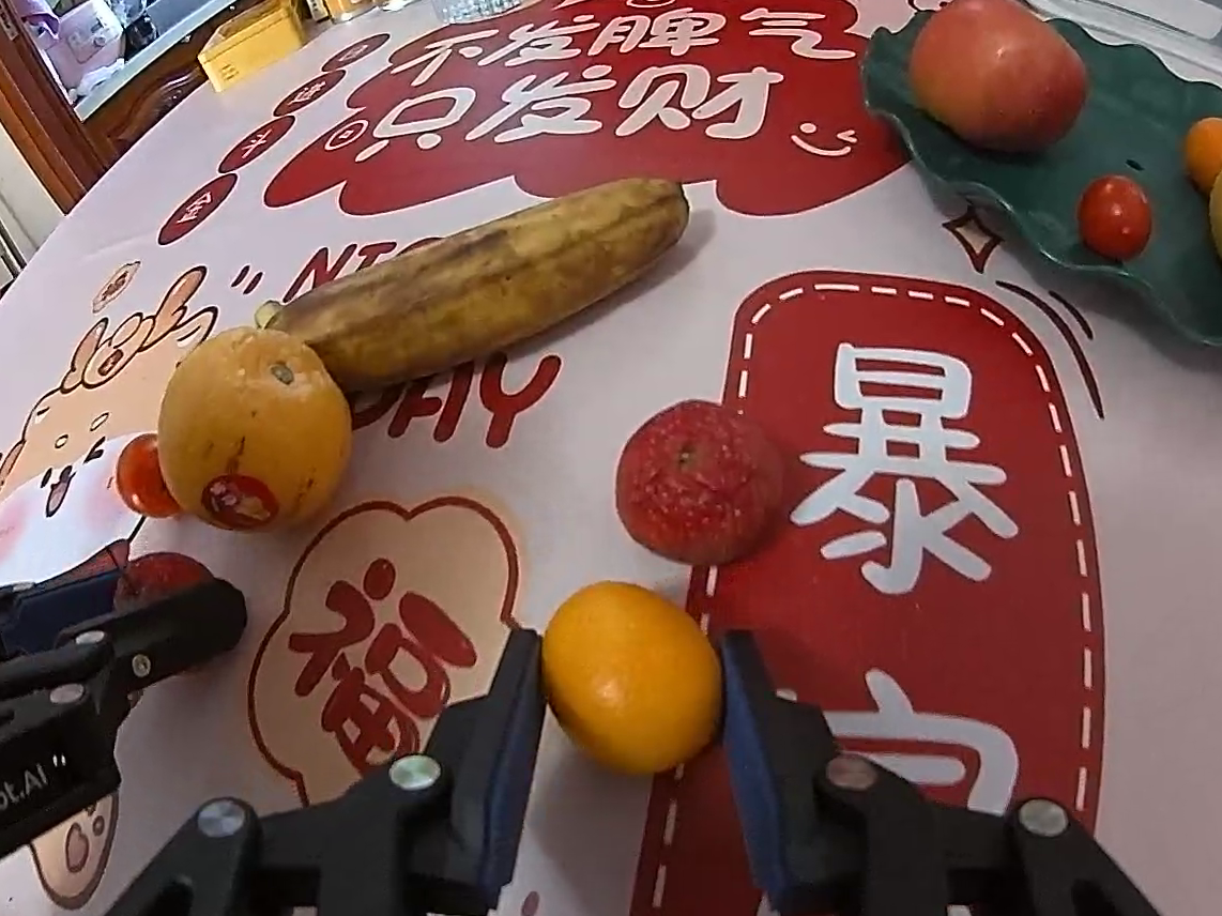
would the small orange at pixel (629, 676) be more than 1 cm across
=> Yes
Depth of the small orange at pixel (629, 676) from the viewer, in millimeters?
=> 104
